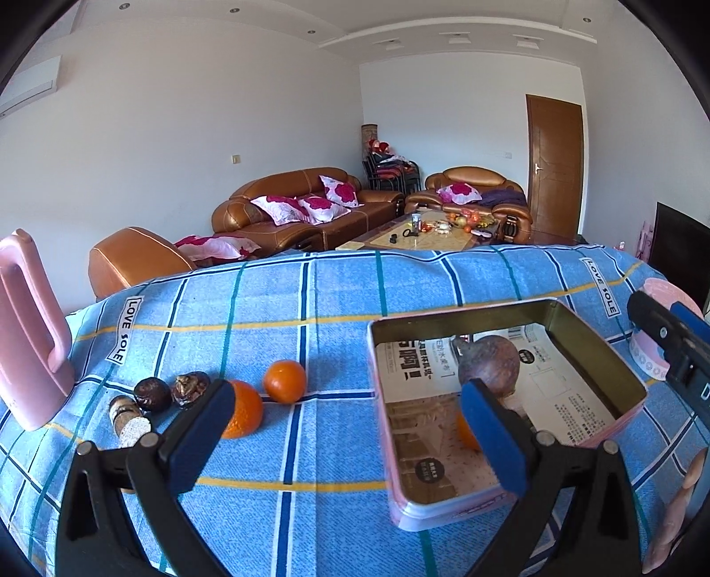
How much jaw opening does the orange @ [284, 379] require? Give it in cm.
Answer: 3.4 cm.
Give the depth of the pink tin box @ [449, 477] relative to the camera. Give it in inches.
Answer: 5.3 in.
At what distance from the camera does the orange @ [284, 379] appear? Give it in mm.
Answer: 193 mm.
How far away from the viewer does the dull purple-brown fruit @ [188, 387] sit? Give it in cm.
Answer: 19.2 cm.
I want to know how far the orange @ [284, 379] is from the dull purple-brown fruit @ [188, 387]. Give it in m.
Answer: 0.087 m.
